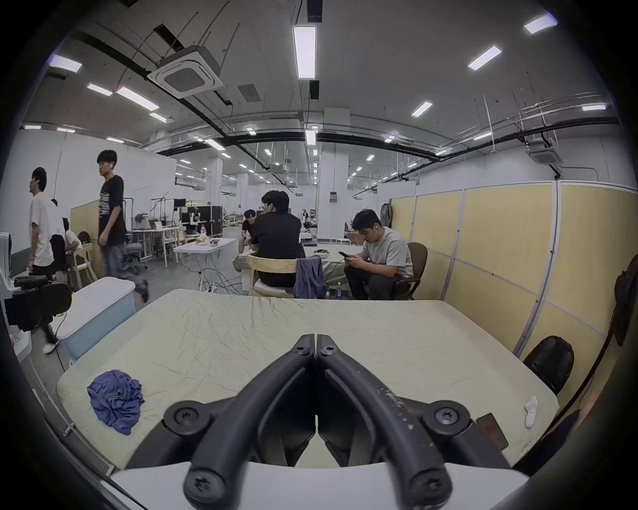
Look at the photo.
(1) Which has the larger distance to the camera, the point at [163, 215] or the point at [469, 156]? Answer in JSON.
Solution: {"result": "point at [469, 156]"}
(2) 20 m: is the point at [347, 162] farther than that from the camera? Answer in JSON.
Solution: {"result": false}
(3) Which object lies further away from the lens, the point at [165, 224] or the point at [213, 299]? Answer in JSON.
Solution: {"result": "point at [165, 224]"}
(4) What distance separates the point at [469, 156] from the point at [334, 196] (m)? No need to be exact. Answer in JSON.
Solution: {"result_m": 5.5}
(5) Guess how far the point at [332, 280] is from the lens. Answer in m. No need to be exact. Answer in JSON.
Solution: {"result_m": 2.2}
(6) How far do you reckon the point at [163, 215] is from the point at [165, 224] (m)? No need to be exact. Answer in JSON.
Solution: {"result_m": 0.3}
